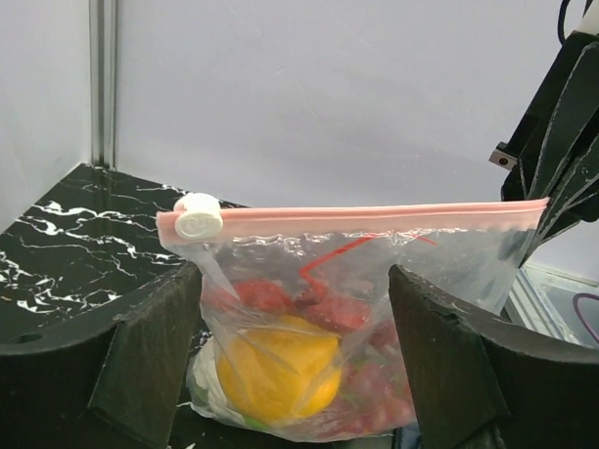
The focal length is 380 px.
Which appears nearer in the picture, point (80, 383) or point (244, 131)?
point (80, 383)

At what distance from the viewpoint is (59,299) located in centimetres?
40.3

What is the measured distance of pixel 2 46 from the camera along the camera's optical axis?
376 mm

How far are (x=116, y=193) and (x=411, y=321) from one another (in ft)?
1.812

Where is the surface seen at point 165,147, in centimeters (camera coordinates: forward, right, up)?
(64.4, -22.6, 13.0)

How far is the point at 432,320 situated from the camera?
0.099 m

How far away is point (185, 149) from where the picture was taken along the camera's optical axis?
64.5 centimetres

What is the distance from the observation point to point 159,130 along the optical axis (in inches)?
24.69

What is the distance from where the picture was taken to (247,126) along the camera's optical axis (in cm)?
62.0

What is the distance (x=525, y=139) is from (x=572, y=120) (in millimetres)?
54

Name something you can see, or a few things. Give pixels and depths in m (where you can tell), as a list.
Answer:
- white slider (199,216)
- orange fruit (279,369): 0.218 m

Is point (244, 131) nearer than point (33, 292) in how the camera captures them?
No

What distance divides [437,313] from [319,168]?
573 millimetres

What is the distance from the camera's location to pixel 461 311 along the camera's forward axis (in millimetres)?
94

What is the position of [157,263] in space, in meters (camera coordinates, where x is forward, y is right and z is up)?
(0.484, -0.181, -0.050)

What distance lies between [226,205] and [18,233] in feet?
0.924

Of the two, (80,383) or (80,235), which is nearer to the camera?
(80,383)

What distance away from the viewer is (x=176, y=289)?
4.49 inches
